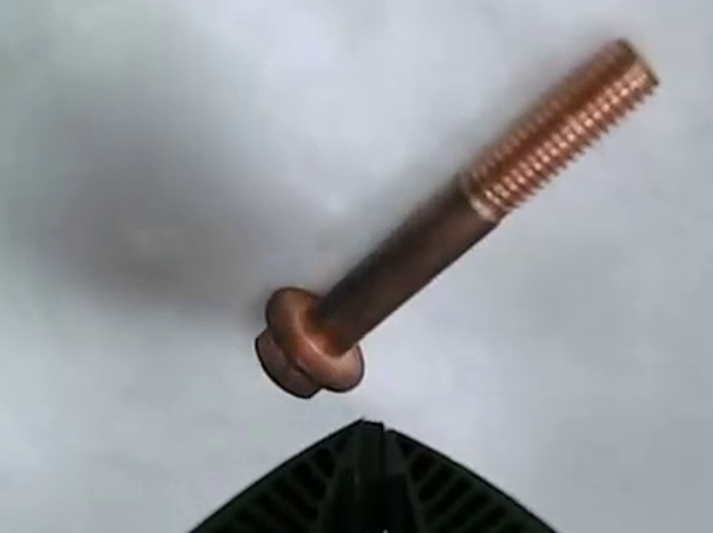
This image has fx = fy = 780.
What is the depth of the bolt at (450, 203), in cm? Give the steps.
Real size: about 8.2 cm
Edges: (272, 380), (617, 40)
Apparent size = sqrt((617 - 272)^2 + (380 - 40)^2) = 484 px
Depth = focal length * real size / apparent size = 780 * 8.2 / 484 = 13.2 cm
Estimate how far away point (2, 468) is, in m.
0.171
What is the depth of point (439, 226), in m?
0.126
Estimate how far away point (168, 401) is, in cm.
15.6
